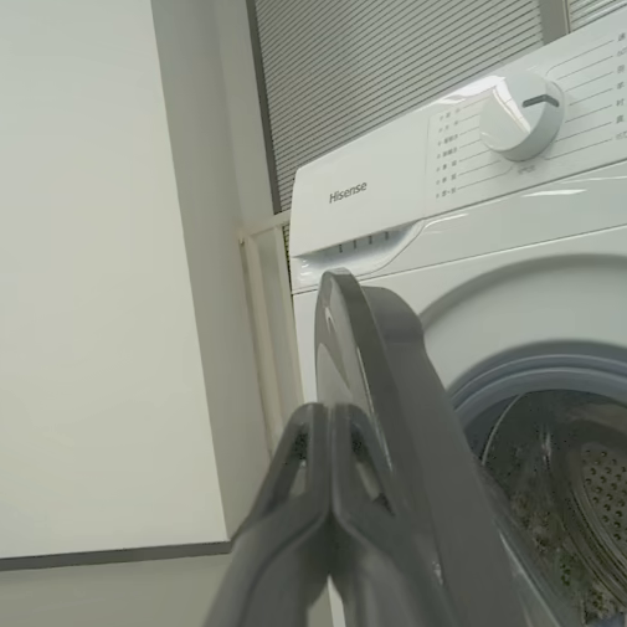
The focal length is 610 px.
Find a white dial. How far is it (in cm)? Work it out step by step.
Pixel: (518, 122)
Endpoints: (500, 153), (542, 77)
Apparent size = √((542 - 500)² + (153 - 77)²) = 87 px
Real size ≈ 5.5 cm
Depth = focal length · real size / apparent size = 610 · 5.5 / 87 = 38.6 cm
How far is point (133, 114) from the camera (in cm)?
159.9
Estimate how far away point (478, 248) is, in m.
0.444
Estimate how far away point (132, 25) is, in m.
1.578
